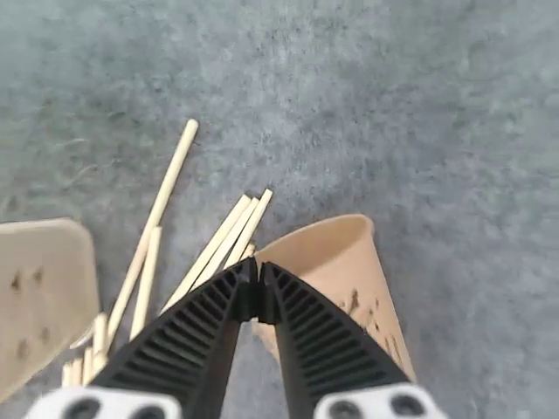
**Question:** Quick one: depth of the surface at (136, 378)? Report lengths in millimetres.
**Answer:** Roughly 81 millimetres.

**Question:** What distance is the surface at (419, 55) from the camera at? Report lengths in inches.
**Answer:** Depth: 9.1 inches.

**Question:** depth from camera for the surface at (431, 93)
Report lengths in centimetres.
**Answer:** About 23.1 centimetres.

